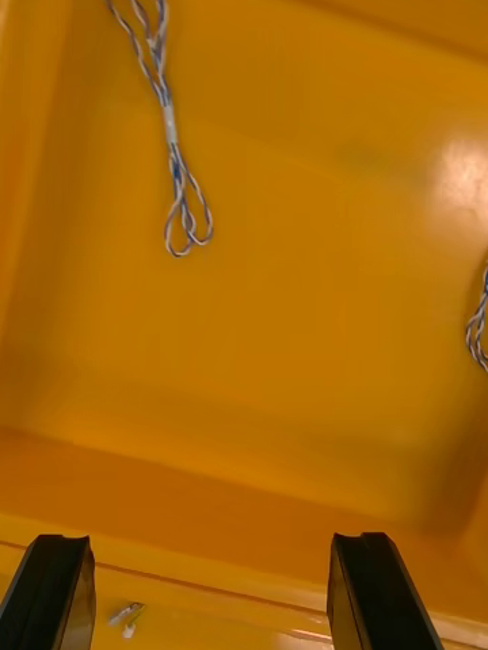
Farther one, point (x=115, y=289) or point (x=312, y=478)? Point (x=312, y=478) is further.
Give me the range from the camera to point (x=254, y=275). Depth: 29.0 cm.
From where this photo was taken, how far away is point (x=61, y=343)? I'd estimate 29.3 cm.
